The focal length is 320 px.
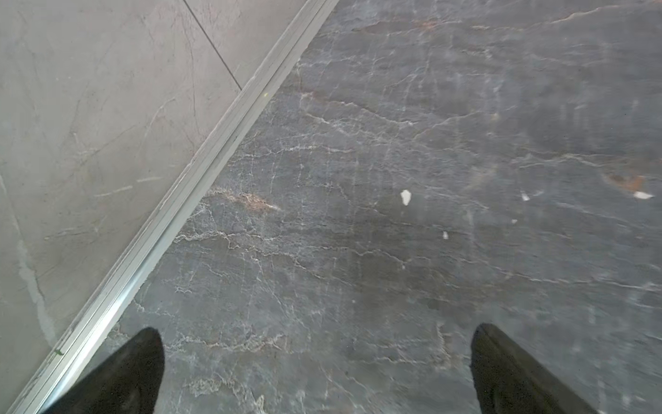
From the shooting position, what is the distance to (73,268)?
0.913ft

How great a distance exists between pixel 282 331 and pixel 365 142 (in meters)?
0.137

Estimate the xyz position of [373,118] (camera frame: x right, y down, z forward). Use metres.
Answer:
(0.033, -0.067, 0.249)

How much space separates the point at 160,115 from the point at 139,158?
0.043 meters

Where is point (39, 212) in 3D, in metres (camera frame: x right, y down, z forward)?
(-0.228, 0.004, 0.239)

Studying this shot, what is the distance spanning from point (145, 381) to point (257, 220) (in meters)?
0.159

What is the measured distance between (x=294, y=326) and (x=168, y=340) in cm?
9.1

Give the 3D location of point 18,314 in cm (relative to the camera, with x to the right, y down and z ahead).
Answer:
(-25.5, 8.1, 25.7)

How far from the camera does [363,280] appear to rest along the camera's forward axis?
20.8 cm

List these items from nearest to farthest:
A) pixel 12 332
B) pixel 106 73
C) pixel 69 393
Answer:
pixel 69 393, pixel 106 73, pixel 12 332

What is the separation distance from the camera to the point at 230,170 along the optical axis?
26.4cm

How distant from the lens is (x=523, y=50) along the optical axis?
0.782ft

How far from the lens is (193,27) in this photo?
0.915 feet

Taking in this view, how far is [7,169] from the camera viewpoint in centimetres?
21.0

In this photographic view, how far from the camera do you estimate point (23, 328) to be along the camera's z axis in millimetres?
265

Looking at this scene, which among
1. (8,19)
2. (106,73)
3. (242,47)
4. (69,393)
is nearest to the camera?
(69,393)

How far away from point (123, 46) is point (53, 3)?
0.163 ft

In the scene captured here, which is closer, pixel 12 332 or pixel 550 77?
pixel 550 77

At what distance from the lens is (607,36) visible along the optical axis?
0.227 meters

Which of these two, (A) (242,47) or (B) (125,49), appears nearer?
(B) (125,49)

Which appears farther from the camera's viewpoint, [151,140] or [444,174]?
[151,140]

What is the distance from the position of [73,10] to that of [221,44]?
13.2 centimetres

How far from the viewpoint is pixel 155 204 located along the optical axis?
12.66 inches
